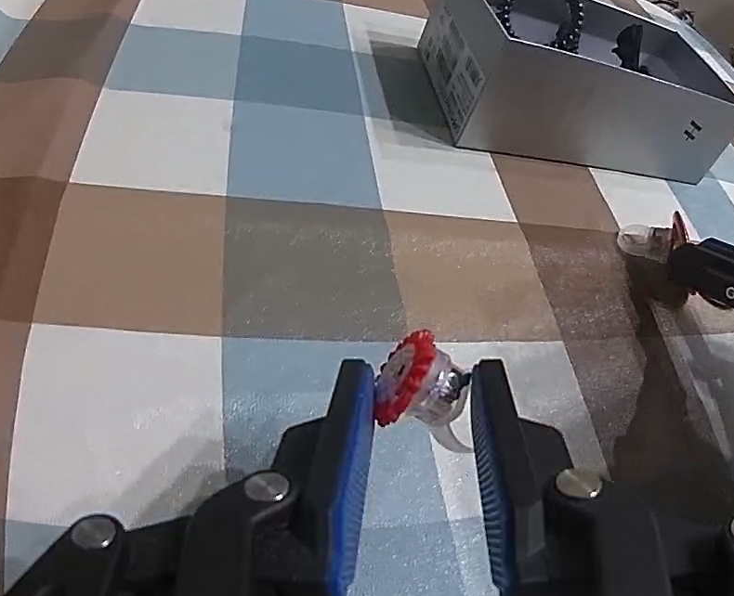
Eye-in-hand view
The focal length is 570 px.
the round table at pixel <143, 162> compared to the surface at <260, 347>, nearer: the surface at <260, 347>
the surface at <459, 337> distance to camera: 20.2 centimetres
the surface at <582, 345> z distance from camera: 21.5 centimetres
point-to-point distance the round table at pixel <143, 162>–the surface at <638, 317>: 21.9 centimetres
